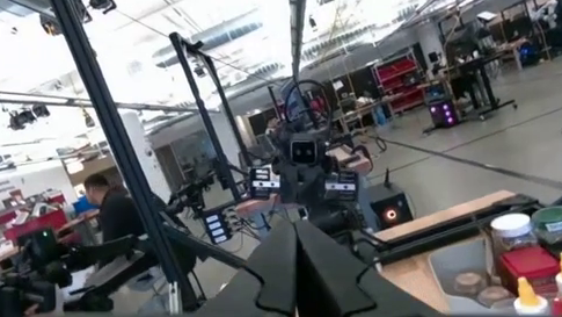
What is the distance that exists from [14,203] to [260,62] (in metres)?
3.601

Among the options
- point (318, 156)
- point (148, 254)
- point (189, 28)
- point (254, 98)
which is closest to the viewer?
point (318, 156)

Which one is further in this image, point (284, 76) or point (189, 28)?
point (284, 76)

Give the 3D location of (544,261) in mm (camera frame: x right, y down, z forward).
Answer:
(299, 118, 437)

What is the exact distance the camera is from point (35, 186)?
4.648 m

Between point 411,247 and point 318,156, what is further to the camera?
point 411,247

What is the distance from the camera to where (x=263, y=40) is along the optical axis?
490.0 centimetres

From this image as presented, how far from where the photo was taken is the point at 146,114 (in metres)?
4.708

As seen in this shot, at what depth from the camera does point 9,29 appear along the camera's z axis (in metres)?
3.097

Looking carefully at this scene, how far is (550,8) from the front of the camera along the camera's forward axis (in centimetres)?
517.5

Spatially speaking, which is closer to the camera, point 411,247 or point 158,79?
point 411,247

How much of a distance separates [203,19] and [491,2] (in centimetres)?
378.7

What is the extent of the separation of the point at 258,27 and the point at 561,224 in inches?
186.95

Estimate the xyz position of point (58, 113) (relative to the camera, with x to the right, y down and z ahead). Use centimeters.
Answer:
(-293.9, -59.8, 480.8)

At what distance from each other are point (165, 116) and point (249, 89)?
1.151 metres

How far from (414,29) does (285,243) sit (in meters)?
5.697

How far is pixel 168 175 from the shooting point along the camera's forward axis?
4.746m

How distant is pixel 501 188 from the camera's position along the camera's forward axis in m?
3.159

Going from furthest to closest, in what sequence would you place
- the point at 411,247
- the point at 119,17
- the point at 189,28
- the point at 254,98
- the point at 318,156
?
the point at 254,98
the point at 189,28
the point at 119,17
the point at 411,247
the point at 318,156

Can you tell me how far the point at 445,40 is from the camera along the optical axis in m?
5.245

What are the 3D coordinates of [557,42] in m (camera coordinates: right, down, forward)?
(3.644, -1.522, 5.189)

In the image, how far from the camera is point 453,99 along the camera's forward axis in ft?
17.508

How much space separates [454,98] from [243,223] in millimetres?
4263
